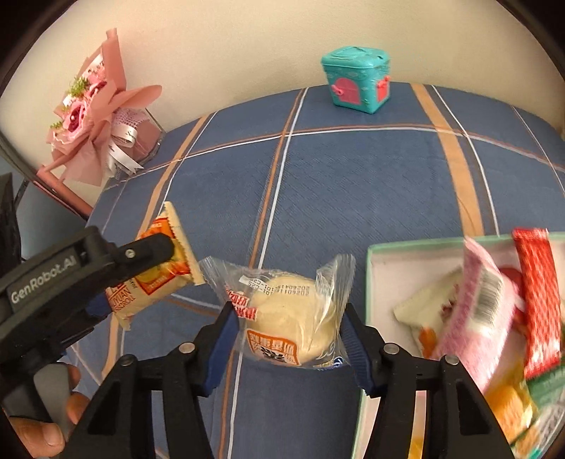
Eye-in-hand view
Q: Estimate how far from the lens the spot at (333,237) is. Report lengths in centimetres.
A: approx. 18.7 cm
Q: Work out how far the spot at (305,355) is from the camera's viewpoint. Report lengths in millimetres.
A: approx. 97 mm
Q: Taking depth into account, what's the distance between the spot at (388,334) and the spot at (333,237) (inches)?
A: approx. 3.7 in
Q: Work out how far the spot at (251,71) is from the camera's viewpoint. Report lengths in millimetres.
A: approx. 324 mm
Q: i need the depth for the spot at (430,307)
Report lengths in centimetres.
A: approx. 12.4 cm
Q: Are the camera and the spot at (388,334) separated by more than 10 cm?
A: yes
